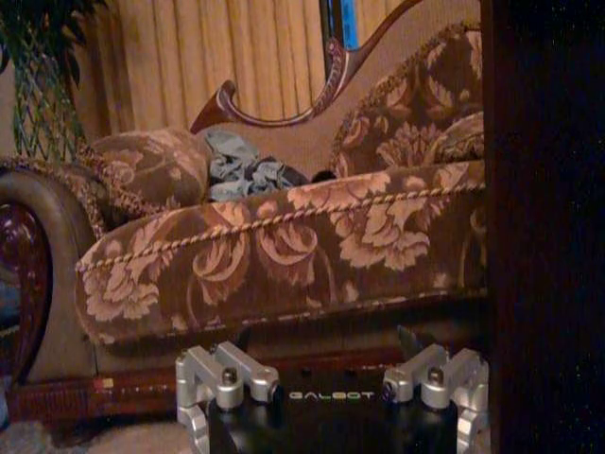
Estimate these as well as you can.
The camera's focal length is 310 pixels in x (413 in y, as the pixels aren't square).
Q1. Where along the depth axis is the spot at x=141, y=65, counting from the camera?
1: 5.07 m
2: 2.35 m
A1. 2

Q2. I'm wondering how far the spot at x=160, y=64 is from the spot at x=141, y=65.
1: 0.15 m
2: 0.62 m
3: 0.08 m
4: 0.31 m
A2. 1

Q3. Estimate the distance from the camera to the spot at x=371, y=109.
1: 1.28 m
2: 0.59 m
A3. 1

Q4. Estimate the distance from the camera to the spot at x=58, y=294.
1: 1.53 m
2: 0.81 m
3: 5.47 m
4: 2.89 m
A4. 2

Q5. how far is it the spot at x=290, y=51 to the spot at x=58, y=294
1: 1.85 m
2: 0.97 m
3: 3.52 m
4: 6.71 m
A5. 1

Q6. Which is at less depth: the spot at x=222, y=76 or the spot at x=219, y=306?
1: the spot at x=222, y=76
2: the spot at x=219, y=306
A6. 2

